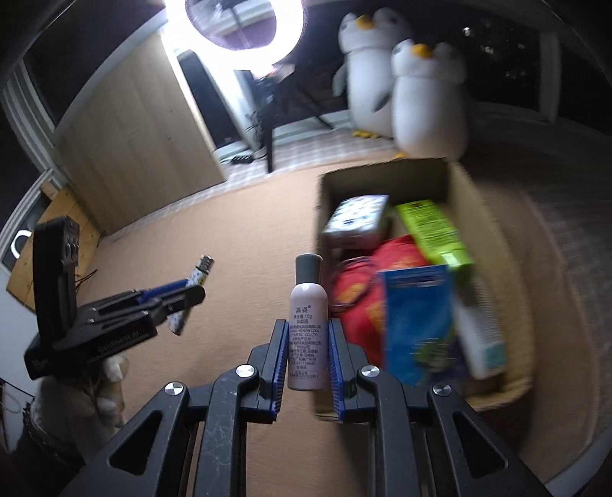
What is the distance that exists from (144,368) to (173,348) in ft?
0.243

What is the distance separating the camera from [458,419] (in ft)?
0.162

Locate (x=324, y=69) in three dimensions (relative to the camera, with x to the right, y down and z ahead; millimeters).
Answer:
(39, -441, 394)

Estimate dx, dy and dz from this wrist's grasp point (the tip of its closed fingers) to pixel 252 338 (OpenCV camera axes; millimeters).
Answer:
(-62, 45, 123)

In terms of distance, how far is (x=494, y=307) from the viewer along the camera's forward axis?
0.539 feet

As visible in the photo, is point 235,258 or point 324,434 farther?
point 235,258

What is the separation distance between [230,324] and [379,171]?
26.1cm

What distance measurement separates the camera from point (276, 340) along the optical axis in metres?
0.097

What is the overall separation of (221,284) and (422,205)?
0.923 ft

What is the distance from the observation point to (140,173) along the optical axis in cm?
45.9

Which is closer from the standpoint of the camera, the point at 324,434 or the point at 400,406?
the point at 400,406

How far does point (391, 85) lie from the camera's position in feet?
0.865

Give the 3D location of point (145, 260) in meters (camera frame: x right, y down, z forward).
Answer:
(-0.344, -0.010, 0.419)

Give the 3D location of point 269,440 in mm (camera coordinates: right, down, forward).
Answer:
(-37, 171, 182)

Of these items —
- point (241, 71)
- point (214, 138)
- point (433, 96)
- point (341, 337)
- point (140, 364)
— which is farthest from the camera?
point (214, 138)

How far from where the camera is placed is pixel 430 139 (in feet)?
0.869

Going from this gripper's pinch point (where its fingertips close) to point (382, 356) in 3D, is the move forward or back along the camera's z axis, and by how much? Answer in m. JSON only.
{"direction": "forward", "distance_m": 0.032}

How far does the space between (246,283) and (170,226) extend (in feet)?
0.965

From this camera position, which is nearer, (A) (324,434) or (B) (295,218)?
(A) (324,434)

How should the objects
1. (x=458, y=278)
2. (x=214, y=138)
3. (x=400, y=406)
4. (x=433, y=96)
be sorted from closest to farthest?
(x=400, y=406), (x=458, y=278), (x=433, y=96), (x=214, y=138)

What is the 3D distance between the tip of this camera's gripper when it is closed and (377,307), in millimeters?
69

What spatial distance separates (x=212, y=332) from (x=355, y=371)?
24.1cm

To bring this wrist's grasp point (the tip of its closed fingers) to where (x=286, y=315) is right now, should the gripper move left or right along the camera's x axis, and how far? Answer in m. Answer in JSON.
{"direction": "left", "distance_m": 0.024}

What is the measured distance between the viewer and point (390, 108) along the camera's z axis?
317mm

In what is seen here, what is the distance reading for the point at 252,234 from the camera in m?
0.347

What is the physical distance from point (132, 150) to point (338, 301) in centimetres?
59.2

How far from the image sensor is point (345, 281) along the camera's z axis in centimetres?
21.3
